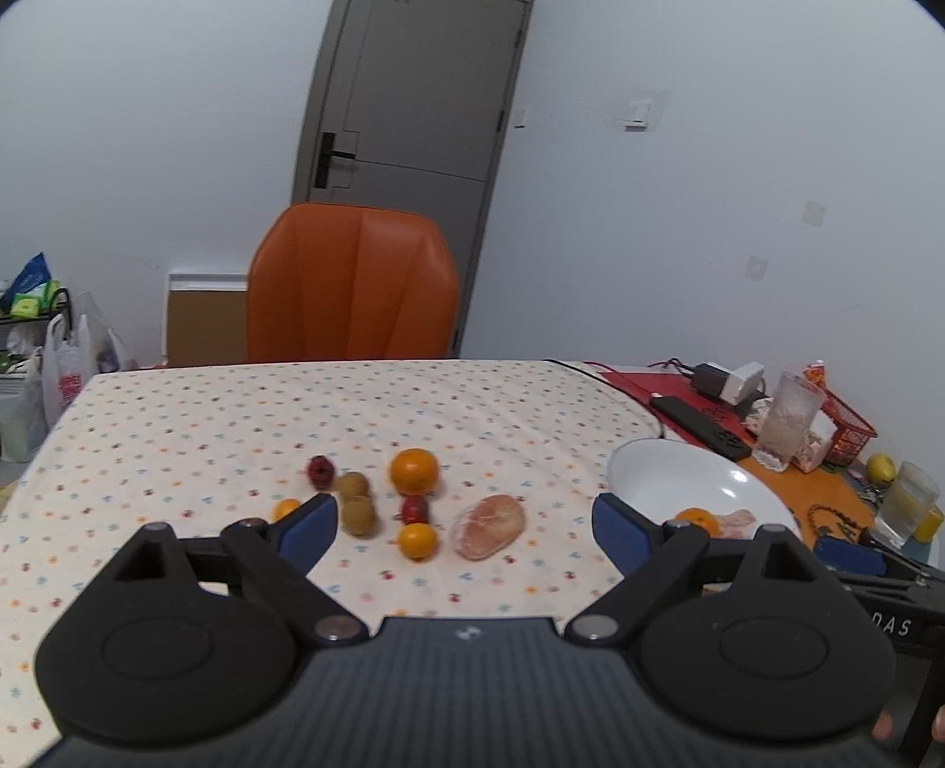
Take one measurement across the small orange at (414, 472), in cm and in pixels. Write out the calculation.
True span ~ 3.8 cm
Endpoints: (389, 472), (438, 472)
Span in the image = 438 - 389 = 49 px
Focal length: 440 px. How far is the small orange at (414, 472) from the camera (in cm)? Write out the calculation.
Depth = focal length * true span / span in the image = 440 * 3.8 / 49 = 34.1 cm
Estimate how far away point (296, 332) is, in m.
0.95
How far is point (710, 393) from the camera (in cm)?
68.3
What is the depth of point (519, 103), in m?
1.66
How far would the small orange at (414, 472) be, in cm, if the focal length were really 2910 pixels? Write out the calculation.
Depth = focal length * true span / span in the image = 2910 * 3.8 / 49 = 225.7 cm
